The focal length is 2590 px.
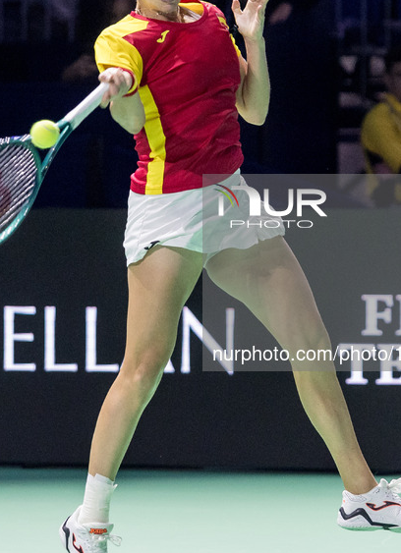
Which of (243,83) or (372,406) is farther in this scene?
(372,406)

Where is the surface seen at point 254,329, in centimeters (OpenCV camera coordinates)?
(22, 21, 1045)

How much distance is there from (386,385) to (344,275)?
48 centimetres

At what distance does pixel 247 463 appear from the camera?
10563mm

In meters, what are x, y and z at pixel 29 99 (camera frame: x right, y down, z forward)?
(-0.90, -0.93, 13.63)

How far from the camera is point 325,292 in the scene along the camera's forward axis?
10.5m

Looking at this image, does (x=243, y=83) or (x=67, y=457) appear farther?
(x=67, y=457)

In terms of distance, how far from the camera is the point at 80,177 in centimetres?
1199

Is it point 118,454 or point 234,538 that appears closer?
point 118,454

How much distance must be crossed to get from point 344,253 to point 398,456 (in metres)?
0.84

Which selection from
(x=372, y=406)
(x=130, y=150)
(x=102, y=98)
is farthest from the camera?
(x=130, y=150)

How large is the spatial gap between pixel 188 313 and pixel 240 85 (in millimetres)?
3331

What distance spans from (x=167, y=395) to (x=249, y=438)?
0.38 meters

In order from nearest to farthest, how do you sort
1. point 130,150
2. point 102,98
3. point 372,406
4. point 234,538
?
point 102,98 < point 234,538 < point 372,406 < point 130,150

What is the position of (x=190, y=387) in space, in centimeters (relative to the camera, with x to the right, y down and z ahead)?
(-4, 45, 1056)

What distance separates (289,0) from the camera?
14621 millimetres

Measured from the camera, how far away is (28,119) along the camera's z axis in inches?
537

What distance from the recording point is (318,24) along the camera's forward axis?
14.6 metres

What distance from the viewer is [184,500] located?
9.65 meters

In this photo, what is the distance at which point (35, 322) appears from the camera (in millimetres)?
10611

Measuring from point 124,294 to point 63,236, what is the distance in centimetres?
35

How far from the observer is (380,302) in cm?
1037

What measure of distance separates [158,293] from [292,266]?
1.32 ft
